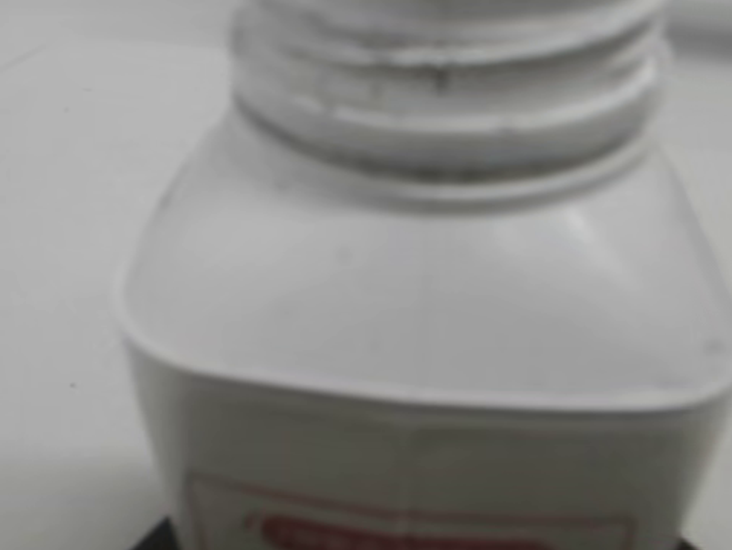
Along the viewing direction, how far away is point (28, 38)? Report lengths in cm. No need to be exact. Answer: 32 cm
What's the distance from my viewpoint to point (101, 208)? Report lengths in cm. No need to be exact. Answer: 25 cm
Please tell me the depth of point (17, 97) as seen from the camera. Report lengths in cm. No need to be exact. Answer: 29 cm
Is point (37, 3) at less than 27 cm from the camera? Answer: No
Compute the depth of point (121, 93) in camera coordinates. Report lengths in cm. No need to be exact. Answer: 30 cm
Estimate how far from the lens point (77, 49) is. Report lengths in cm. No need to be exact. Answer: 32 cm
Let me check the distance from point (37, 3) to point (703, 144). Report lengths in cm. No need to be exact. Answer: 29 cm
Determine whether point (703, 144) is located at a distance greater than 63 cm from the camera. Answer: No
